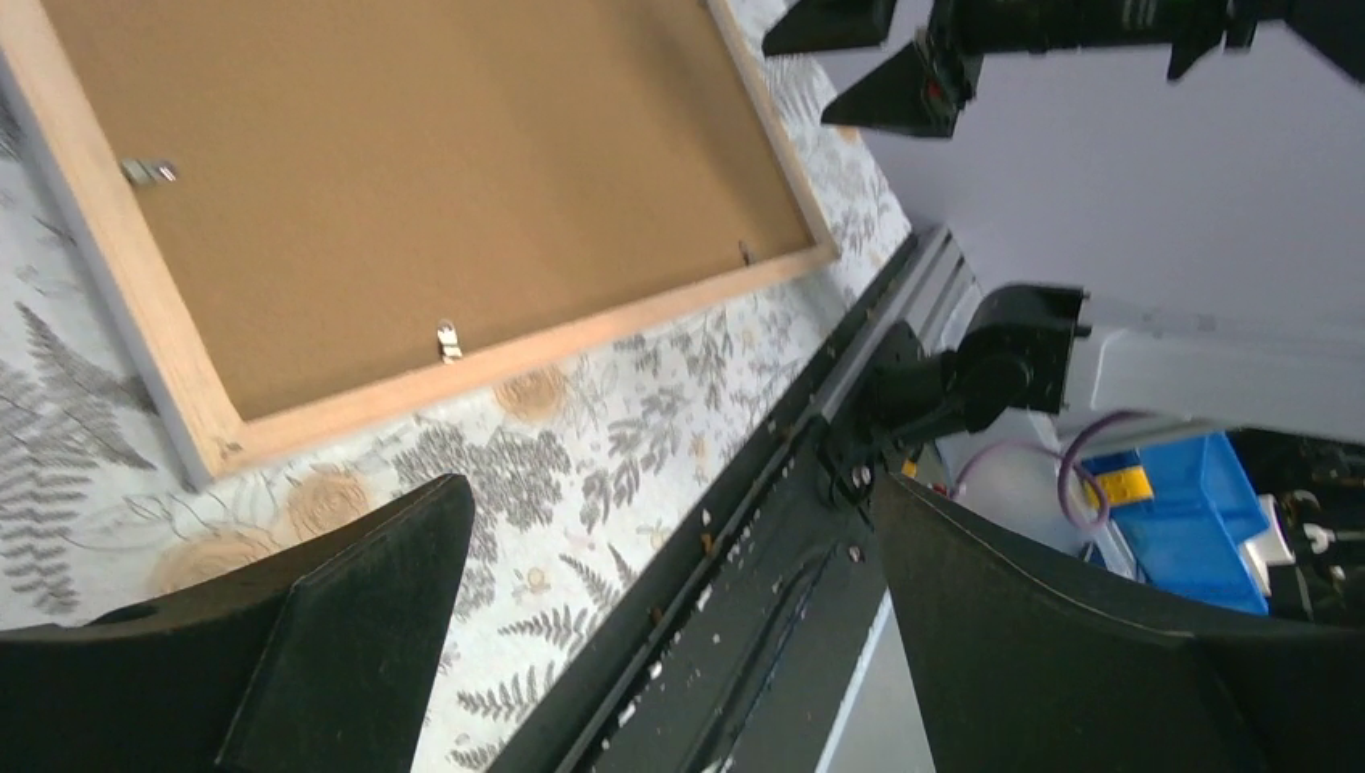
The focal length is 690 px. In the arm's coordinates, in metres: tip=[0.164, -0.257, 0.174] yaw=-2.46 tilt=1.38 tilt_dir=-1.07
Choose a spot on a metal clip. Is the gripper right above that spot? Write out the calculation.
Metal clip: at (148, 173)
Going straight down, the gripper lands at: (387, 579)
Offset right in the image ≈ -0.111 m
Offset up in the image ≈ 0.127 m
Image right, in the arm's axes = (cos(yaw), sin(yaw)) = (cos(-2.46), sin(-2.46)) = (-0.777, -0.630)
Image up, in the arm's axes = (-sin(yaw), cos(yaw)) = (0.630, -0.777)
Move = offset right × image right + offset up × image up = -0.111 × (-0.777, -0.630) + 0.127 × (0.630, -0.777) = (0.166, -0.029) m
Target = tip + move = (0.164, -0.257) + (0.166, -0.029) = (0.330, -0.286) m
Length of the move = √(0.166² + (-0.029)²) = 0.169 m
Lined up (within 0.02 m)? 0.169 ≥ 0.02, so no
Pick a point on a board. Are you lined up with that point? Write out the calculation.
Board: at (504, 168)
Going straight down, the gripper lands at: (387, 579)
Offset right in the image ≈ 0.018 m
Offset up in the image ≈ 0.208 m
Image right, in the arm's axes = (cos(yaw), sin(yaw)) = (cos(-2.46), sin(-2.46)) = (-0.777, -0.630)
Image up, in the arm's axes = (-sin(yaw), cos(yaw)) = (0.630, -0.777)
Move = offset right × image right + offset up × image up = 0.018 × (-0.777, -0.630) + 0.208 × (0.630, -0.777) = (0.117, -0.173) m
Target = tip + move = (0.164, -0.257) + (0.117, -0.173) = (0.281, -0.430) m
Length of the move = √(0.117² + (-0.173)²) = 0.209 m
Lined up (within 0.02 m)? 0.209 ≥ 0.02, so no
